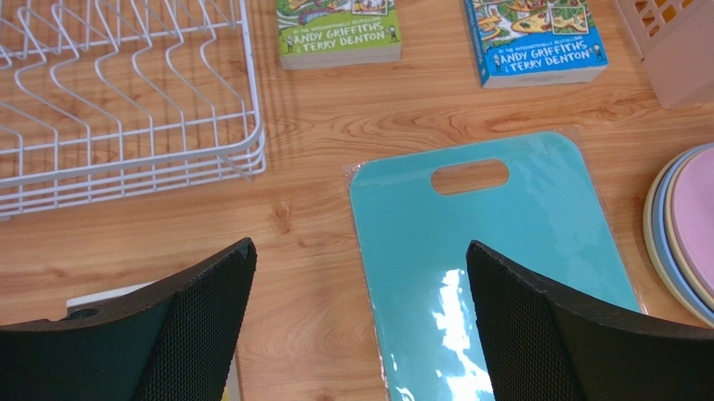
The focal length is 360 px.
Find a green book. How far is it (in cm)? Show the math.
Position in the image: (336, 32)
Endpoints: (278, 35), (399, 27)
Size in pixels = √((399 − 278)² + (35 − 27)²) = 121 px
Physical size ≈ 12.9 cm
Distance = focal length × physical size ÷ size in pixels = 360 × 12.9 ÷ 121 = 38.4 cm
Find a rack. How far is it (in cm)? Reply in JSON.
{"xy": [130, 112], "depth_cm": 37.8}
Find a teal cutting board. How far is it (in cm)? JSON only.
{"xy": [534, 218], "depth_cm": 36.6}
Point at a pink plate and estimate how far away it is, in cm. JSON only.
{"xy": [693, 196], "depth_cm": 32.6}
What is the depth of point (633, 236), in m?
0.365
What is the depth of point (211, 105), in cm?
38.2
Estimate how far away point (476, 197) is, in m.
0.369
